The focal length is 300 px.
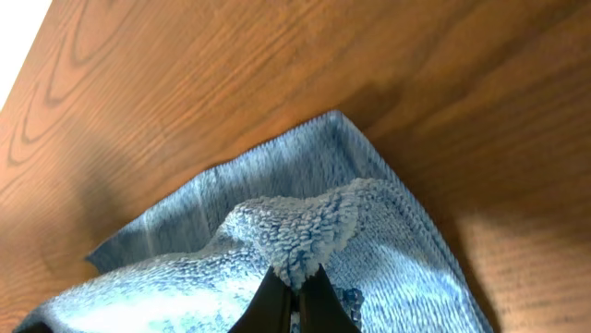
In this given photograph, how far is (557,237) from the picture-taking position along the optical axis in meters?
0.102

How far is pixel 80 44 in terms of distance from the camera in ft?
1.052

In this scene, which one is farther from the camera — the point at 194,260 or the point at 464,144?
the point at 194,260

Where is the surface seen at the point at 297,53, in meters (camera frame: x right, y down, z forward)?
(0.003, -0.060, 0.161)

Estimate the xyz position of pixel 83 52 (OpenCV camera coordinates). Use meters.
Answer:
(-0.224, -0.121, 0.318)

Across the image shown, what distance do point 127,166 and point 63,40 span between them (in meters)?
0.211

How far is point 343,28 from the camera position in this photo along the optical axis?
145 mm

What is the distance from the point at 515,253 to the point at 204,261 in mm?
136

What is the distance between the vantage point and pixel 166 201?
229 millimetres

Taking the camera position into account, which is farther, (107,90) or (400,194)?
(107,90)

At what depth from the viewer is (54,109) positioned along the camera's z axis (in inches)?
14.57

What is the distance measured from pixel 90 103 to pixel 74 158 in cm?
7.2

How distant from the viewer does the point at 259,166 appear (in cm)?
17.4

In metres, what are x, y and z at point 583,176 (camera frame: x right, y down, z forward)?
(0.096, 0.004, 0.098)

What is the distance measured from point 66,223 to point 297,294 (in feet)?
1.275

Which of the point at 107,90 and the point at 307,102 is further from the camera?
the point at 107,90

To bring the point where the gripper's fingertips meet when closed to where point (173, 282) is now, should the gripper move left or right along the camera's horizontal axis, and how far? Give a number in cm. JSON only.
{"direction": "left", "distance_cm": 6.5}

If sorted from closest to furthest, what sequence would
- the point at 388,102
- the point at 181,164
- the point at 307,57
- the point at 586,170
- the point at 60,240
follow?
the point at 586,170 → the point at 388,102 → the point at 307,57 → the point at 181,164 → the point at 60,240

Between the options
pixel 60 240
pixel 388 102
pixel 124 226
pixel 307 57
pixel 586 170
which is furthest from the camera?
pixel 60 240

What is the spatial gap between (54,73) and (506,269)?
0.478m

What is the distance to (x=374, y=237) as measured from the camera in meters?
0.125

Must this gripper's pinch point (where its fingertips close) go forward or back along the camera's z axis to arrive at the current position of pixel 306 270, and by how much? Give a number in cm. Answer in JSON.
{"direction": "back", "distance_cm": 1.8}

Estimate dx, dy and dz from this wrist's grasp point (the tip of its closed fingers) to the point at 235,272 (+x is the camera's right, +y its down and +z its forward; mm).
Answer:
(-27, 16, 48)

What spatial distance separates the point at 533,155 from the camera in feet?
0.345

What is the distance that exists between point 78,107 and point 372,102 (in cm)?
33.2

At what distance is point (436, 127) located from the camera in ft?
0.403

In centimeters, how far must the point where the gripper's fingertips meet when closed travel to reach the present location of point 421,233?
5.7
